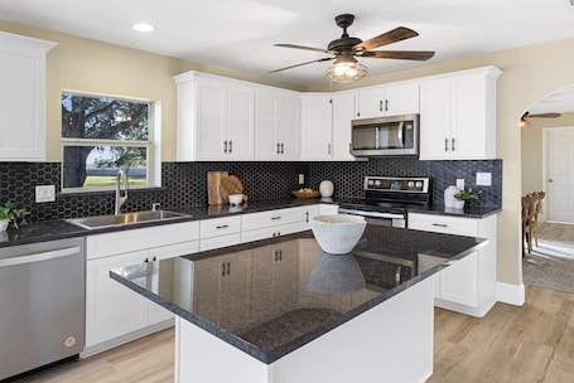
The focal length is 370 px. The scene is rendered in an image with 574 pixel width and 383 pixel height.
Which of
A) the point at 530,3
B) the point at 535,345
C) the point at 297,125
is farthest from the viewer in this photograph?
the point at 297,125

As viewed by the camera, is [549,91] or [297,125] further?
[297,125]

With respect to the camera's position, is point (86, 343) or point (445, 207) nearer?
point (86, 343)

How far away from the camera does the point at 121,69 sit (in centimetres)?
332

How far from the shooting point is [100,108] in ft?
10.8

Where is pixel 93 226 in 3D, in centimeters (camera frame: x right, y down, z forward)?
(-164, 29, 313)

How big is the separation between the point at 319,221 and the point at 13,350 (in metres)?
2.07

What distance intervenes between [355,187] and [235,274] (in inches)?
139

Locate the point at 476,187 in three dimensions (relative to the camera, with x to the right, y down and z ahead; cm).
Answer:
(194, -6, 394)

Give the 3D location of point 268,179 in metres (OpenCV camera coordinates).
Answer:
(-0.25, -0.16, 4.75)

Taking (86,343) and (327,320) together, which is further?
(86,343)

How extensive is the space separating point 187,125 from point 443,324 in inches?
117

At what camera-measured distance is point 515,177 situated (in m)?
3.68

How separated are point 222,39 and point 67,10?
47.5 inches

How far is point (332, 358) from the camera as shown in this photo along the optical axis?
1.49 m

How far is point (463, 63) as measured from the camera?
388cm

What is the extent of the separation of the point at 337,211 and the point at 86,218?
8.32 ft

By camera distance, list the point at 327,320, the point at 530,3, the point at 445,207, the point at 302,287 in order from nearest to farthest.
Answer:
the point at 327,320
the point at 302,287
the point at 530,3
the point at 445,207

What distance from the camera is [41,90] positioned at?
2566mm

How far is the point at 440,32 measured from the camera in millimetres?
3079

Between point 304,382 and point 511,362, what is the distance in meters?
2.11

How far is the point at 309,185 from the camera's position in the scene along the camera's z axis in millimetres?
5329

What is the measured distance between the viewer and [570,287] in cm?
430
